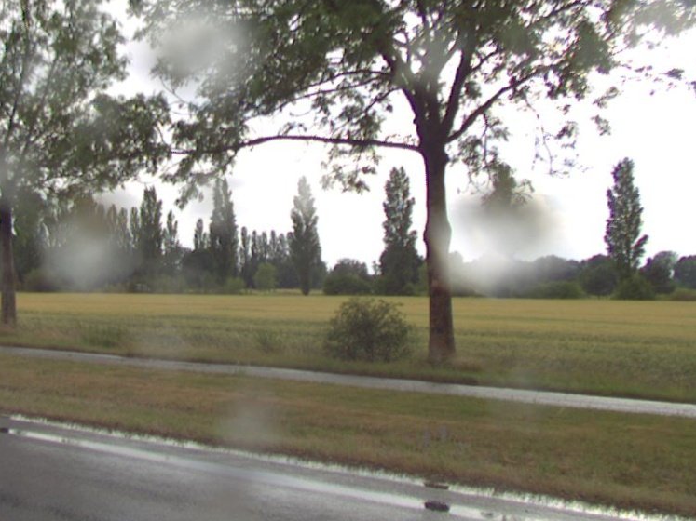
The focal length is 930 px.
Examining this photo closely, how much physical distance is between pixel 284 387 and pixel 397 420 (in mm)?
3297

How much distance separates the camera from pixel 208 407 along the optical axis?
1206cm

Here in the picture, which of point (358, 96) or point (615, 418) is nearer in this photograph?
point (615, 418)

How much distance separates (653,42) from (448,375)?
9553mm

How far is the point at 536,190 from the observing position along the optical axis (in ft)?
73.2

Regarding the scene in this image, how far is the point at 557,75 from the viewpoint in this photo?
1381cm

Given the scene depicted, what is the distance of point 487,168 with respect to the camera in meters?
21.0

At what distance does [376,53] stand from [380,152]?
10.4m

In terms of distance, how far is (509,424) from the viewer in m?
11.2

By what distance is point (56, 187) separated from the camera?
28.0 metres

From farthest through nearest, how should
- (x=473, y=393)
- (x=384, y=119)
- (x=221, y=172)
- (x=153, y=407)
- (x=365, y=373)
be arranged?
1. (x=384, y=119)
2. (x=221, y=172)
3. (x=365, y=373)
4. (x=473, y=393)
5. (x=153, y=407)

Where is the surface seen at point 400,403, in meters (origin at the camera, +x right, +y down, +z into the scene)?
(0.66, 1.84, 12.72)

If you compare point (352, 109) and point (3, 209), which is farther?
point (3, 209)

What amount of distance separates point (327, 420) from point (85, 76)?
2078cm

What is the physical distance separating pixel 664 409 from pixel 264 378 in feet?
21.1

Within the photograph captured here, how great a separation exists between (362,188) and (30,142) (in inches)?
351

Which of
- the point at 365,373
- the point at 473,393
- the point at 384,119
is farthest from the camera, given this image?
the point at 384,119

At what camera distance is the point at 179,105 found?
16873 millimetres

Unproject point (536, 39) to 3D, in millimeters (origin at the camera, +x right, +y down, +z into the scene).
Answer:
(2142, -2532, 11566)

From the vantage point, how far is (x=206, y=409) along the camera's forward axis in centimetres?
1194

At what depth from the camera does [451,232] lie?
18.6 metres

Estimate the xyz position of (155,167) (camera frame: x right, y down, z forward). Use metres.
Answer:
(-4.41, -2.09, 21.04)

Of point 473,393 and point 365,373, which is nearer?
point 473,393
